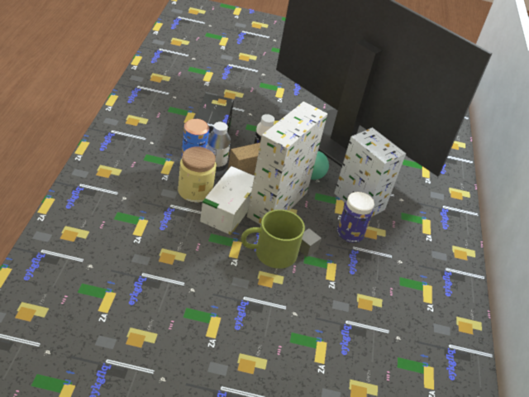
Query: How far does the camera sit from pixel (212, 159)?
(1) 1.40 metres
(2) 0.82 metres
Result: 1
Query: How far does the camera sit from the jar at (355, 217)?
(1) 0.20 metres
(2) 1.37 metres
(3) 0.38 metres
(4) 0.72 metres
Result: 2
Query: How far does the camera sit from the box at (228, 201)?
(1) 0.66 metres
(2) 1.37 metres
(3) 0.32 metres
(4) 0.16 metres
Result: 2
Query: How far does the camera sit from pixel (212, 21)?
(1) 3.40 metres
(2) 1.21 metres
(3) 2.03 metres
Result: 3
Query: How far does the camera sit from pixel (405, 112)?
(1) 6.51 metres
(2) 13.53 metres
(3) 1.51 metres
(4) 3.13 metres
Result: 3
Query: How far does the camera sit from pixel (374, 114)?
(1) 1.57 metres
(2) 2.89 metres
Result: 1
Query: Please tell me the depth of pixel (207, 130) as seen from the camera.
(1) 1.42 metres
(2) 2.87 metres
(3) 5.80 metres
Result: 1
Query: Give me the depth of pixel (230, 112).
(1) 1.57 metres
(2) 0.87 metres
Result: 1
